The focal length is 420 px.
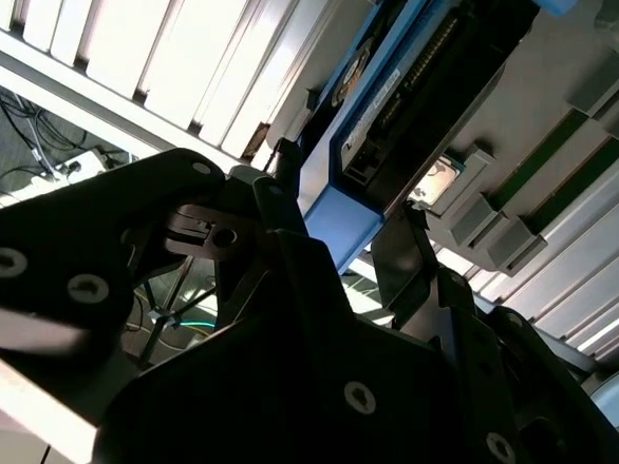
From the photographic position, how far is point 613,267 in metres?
0.327

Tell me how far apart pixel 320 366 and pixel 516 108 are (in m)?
0.251

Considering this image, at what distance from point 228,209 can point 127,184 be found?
26 mm

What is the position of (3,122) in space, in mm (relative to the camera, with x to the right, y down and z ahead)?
(-843, -301, 1135)

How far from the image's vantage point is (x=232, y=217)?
0.106m

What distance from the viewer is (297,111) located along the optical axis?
25.7 centimetres

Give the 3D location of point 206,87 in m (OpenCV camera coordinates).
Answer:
(-0.066, -0.093, 0.266)

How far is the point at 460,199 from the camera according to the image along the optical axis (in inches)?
11.15

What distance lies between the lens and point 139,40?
0.252 m

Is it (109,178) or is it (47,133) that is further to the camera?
(47,133)

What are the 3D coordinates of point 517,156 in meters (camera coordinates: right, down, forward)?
(0.138, -0.050, 0.274)

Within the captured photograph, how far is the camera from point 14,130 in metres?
1.144

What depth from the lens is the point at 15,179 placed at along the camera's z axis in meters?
1.221

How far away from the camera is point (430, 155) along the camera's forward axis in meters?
0.122

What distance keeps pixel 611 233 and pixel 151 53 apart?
0.348 metres

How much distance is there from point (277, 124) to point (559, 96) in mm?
176

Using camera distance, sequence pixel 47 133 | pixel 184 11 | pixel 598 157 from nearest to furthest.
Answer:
1. pixel 184 11
2. pixel 598 157
3. pixel 47 133

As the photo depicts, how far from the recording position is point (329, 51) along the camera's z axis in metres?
0.247

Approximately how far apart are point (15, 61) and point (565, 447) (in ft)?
1.100

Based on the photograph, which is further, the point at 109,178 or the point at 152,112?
the point at 152,112

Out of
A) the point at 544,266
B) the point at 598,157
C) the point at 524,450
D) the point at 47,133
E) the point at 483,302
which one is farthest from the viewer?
the point at 47,133

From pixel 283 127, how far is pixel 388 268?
0.497ft

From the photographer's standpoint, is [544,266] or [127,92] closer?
[127,92]
